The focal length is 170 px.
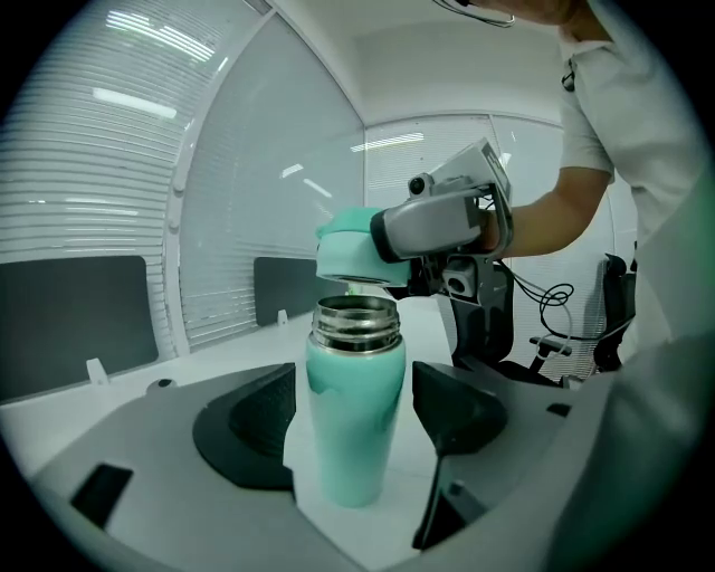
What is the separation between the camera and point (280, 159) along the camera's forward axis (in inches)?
22.45

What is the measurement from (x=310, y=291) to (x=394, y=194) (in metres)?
1.083

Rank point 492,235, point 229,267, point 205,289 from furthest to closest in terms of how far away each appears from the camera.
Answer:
point 229,267, point 205,289, point 492,235

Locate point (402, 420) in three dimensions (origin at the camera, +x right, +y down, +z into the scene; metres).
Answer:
(0.069, 0.210, 0.213)

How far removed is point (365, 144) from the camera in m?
1.337

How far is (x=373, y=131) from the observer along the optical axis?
1295 mm

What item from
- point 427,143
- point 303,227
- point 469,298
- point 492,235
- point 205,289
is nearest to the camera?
point 492,235

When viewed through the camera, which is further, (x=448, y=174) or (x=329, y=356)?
(x=448, y=174)

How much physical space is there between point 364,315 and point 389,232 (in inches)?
1.70

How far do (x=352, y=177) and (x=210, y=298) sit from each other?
48.05 inches

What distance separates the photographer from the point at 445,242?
0.077 meters

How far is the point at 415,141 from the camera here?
46.18 inches

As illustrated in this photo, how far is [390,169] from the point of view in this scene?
1284mm

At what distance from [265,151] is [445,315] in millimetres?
1455

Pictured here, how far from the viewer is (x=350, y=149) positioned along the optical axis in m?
1.103

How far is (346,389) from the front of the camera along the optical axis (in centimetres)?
8.0

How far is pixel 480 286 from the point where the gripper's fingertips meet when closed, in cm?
11.5

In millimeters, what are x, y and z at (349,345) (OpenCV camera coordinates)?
(-4, 31, 82)

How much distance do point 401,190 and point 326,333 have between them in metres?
1.485

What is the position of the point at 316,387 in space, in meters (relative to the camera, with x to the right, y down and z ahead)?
(-0.024, 0.060, 0.088)

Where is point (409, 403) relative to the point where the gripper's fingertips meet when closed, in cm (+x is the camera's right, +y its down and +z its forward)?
(8.1, 15.3, 13.8)

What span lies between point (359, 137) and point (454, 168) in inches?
64.11

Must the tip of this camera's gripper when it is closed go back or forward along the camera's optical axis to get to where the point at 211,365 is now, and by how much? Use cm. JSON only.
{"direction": "forward", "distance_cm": 19.1}

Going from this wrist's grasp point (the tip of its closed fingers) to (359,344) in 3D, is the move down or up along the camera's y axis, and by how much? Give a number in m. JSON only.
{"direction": "up", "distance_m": 0.023}

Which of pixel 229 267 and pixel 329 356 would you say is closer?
pixel 329 356

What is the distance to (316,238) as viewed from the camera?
844mm

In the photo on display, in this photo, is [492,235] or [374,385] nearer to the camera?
[374,385]
